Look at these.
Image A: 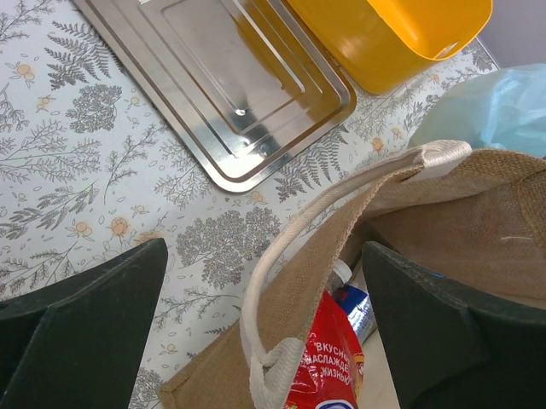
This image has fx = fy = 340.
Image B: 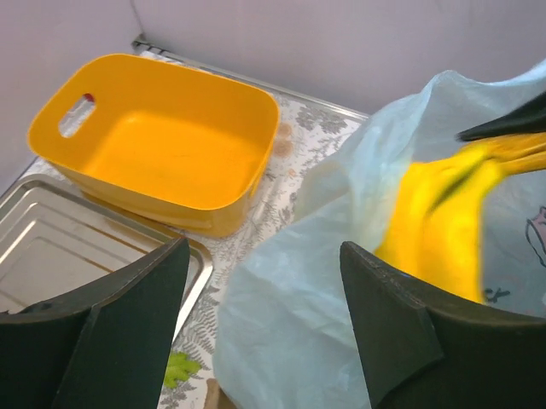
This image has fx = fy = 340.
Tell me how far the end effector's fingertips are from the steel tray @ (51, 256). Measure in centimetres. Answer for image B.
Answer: 44.9 cm.
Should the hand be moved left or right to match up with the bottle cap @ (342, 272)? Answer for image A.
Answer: Right.
